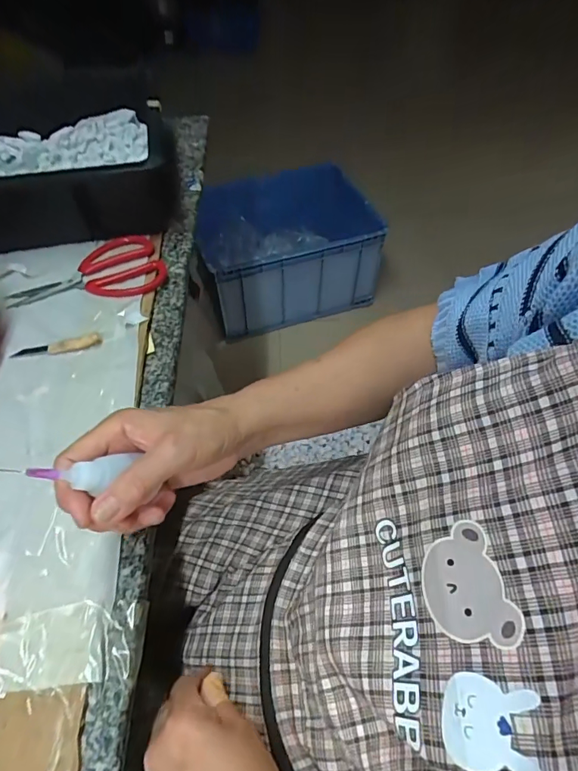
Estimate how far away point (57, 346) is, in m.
0.431
